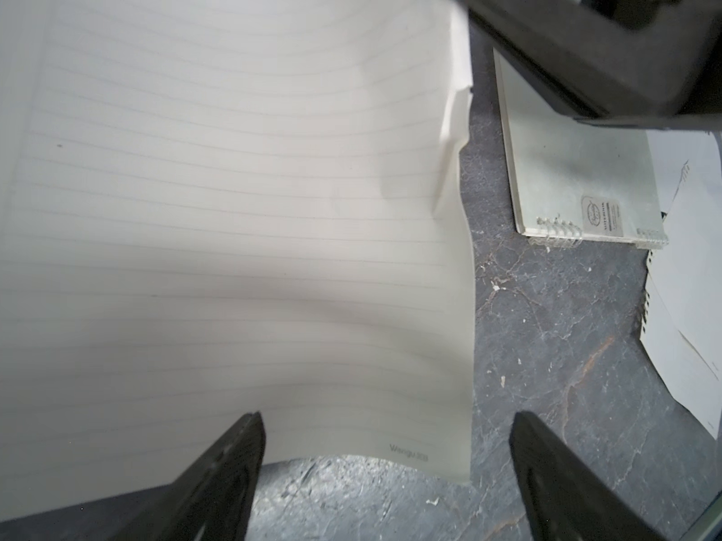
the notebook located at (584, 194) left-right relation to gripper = Right.
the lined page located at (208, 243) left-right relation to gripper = Left.
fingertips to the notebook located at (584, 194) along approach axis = 18.3 centimeters.
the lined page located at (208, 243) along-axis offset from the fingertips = 5.2 centimeters.
